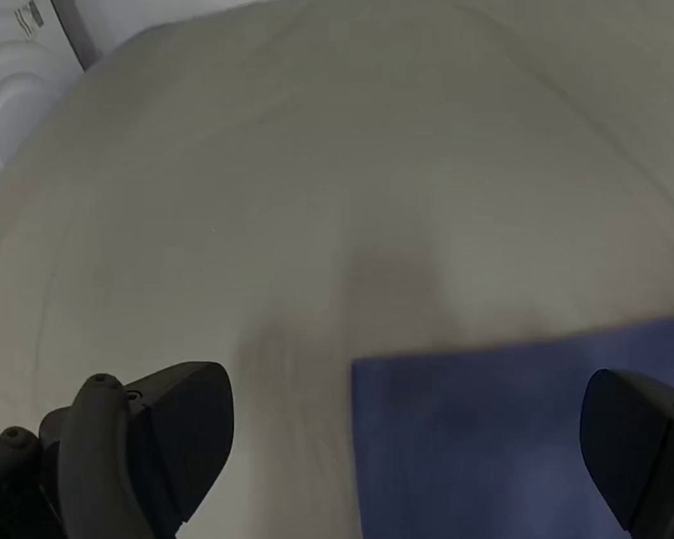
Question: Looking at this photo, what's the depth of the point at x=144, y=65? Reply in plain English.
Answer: The point at x=144, y=65 is at a depth of 19.6 inches.

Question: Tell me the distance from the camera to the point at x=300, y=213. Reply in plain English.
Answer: The image puts the point at x=300, y=213 at a depth of 8.4 inches.

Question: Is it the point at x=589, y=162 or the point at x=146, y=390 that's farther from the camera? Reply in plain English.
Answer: Given the point at x=589, y=162 and the point at x=146, y=390, the farther one from the lens is the point at x=589, y=162.

